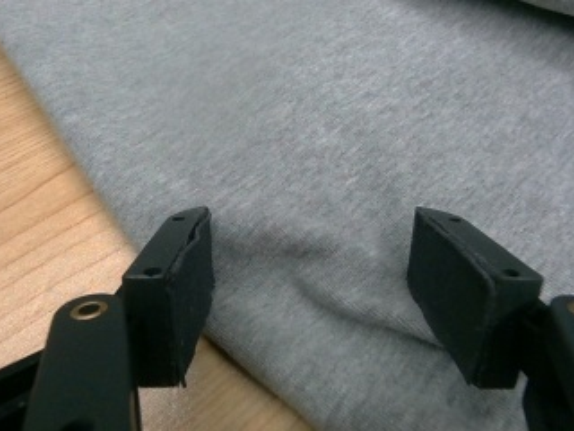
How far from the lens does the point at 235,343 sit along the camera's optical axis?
0.279 ft

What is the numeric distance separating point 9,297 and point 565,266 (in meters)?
0.14

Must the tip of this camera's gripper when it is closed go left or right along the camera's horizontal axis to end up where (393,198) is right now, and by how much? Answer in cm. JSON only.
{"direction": "right", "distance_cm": 2.2}

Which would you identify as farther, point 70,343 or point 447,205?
point 447,205

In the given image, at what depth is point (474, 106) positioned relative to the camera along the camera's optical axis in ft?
0.41

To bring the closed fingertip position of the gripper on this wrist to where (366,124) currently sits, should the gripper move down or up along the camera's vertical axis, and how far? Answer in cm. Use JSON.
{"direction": "up", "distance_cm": 3.4}

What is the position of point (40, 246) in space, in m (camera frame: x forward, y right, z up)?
(0.113, -0.074, -0.009)

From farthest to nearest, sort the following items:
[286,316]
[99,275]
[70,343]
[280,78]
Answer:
1. [280,78]
2. [99,275]
3. [286,316]
4. [70,343]

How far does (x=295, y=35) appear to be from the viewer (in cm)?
14.6

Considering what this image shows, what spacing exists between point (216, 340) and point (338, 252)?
35 millimetres

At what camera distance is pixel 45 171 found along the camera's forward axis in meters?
0.13

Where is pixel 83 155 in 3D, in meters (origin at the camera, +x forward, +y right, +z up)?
(0.115, -0.061, 0.018)

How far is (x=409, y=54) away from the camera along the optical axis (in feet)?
0.46

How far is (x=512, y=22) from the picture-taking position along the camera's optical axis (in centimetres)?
15.4

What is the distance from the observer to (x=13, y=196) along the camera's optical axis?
122mm

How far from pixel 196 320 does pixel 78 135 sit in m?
0.08

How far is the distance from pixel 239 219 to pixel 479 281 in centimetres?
5.4

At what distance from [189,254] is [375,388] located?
0.05m

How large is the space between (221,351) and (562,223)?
8.9 cm

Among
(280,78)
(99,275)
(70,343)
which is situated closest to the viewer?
(70,343)

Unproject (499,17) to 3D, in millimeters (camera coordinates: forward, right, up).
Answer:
(155, 84, 78)

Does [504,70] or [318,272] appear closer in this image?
[318,272]

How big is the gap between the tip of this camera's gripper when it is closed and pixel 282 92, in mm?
49

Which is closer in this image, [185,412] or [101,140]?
[185,412]

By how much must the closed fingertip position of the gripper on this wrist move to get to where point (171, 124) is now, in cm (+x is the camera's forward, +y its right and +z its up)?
(0.5, -4.1, 3.5)

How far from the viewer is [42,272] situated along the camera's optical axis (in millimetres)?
109

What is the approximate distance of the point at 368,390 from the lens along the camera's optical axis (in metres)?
0.08
